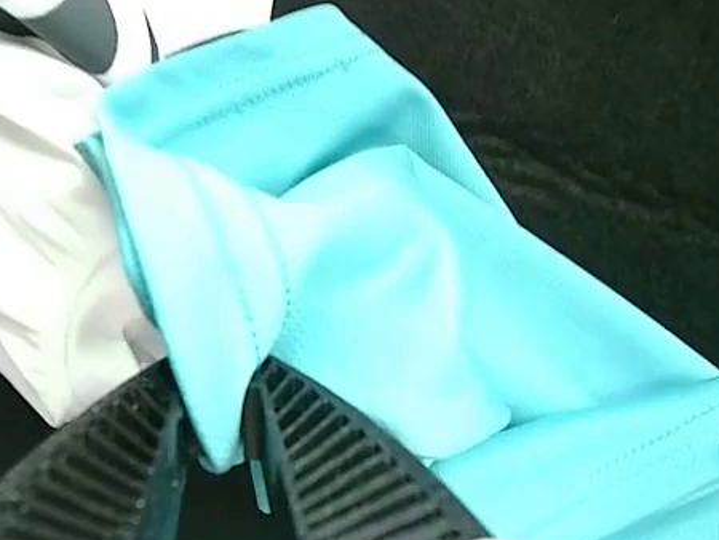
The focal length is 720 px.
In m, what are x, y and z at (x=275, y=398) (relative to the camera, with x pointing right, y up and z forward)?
(-0.013, -0.020, 0.114)

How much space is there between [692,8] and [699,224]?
65 millimetres

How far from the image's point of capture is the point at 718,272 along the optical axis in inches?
9.12

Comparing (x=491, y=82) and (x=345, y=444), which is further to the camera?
(x=491, y=82)

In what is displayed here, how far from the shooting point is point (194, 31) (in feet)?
0.70

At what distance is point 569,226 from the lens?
230 millimetres

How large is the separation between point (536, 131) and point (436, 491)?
0.525ft

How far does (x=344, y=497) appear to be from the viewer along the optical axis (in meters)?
0.09

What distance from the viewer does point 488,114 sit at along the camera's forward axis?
229mm

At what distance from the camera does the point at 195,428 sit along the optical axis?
121 millimetres

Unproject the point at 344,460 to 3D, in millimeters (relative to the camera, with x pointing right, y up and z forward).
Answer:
(-2, -26, 99)

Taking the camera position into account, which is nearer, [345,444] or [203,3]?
[345,444]

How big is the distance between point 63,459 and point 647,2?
0.21 metres

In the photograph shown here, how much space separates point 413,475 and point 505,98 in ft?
0.53

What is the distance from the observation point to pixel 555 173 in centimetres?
23.0

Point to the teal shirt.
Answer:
[403,285]

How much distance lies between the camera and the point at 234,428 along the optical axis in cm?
12.4

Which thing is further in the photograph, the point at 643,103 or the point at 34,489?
the point at 643,103
